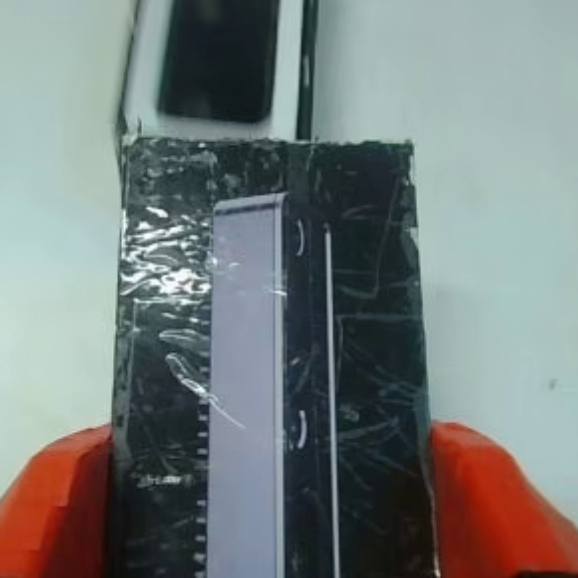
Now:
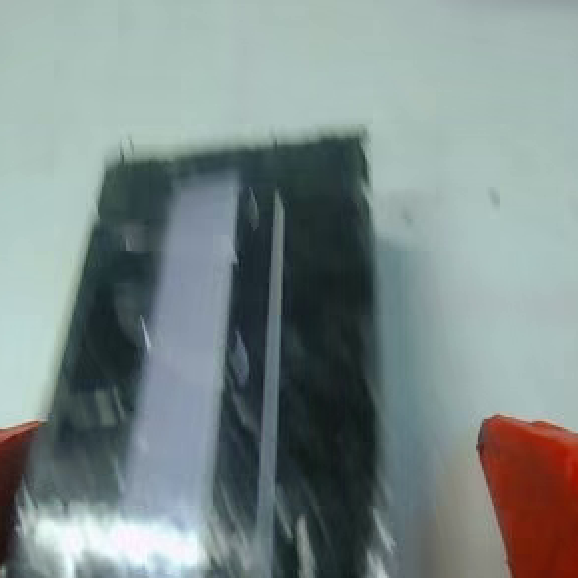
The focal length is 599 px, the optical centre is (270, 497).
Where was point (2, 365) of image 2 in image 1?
[47, 41]
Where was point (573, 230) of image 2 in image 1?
[435, 41]
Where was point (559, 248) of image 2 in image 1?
[426, 48]
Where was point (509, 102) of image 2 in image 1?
out of view
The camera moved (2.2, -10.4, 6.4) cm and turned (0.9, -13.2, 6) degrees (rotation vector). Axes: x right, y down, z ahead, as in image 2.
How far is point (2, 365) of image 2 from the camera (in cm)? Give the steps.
Same point in image 1: (47, 41)
Lens distortion: small
Without the rotation = (47, 41) rotated by (-0.9, 13.2, -6) degrees = (154, 100)
Disparity in y = 100 - 365 = -265 px
Pixels from centre = 100 - 497 = -397 px
Depth = (focal length * move down - pixels from centre * move ahead) / disparity = (599 * (-10.4) - (-397) * 6.4) / (-265) = (-6229.6 - (-2540.8)) / (-265) = -3688.8 / (-265) = 13.9 cm
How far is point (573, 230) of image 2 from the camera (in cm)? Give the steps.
Same point in image 1: (435, 41)
Lens distortion: small
Without the rotation = (435, 41) rotated by (-0.9, 13.2, -6) degrees = (539, -6)
Disparity in y = -6 - 230 = -236 px
Pixels from centre = -6 - 497 = -503 px
Depth = (focal length * move down - pixels from centre * move ahead) / disparity = (599 * (-10.4) - (-503) * 6.4) / (-236) = (-6229.6 - (-3219.2)) / (-236) = -3010.4 / (-236) = 12.8 cm
